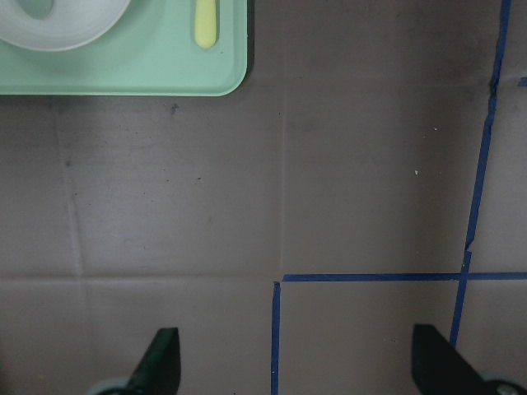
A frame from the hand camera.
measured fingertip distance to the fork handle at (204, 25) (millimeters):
336
